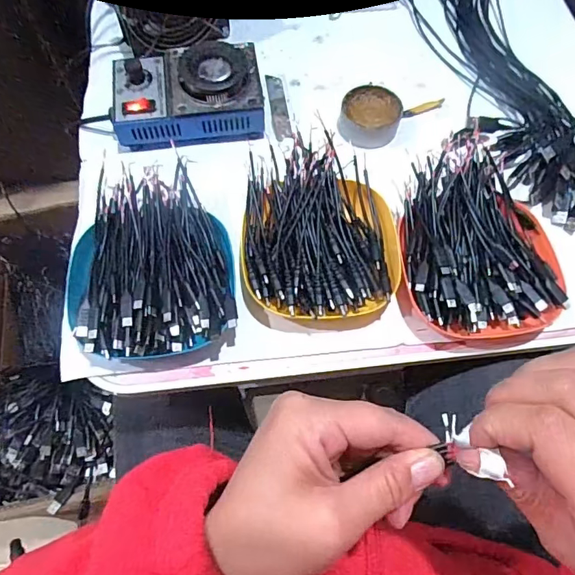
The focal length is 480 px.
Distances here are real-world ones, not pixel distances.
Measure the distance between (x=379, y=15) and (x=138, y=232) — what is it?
1.375 ft

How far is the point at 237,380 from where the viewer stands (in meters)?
0.40

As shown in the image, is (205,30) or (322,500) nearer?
(322,500)

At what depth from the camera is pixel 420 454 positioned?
219mm

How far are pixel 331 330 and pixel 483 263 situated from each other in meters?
0.14

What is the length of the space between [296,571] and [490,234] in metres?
0.33

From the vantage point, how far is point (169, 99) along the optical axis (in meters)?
0.47

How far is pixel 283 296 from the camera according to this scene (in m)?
0.40

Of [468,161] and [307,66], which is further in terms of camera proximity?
[307,66]

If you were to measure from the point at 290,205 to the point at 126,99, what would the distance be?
204 mm

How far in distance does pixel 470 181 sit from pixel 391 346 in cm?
16.7

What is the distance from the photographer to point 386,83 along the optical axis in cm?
54.7

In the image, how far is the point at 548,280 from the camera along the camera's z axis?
1.337 feet

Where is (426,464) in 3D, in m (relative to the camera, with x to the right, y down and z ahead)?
(0.063, 0.081, 0.218)

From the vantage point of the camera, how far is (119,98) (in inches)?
18.75

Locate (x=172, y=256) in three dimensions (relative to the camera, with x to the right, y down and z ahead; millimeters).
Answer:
(-97, -26, 404)

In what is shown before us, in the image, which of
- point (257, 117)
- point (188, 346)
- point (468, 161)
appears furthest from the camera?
point (257, 117)

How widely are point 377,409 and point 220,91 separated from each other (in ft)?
1.25

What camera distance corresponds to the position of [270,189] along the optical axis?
0.44 metres

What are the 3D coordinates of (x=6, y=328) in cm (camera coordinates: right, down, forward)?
(-48.4, 7.0, 81.9)

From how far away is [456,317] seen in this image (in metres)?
0.41

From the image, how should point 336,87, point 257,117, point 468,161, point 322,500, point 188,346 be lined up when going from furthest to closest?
point 336,87, point 257,117, point 468,161, point 188,346, point 322,500

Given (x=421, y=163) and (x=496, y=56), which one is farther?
(x=496, y=56)
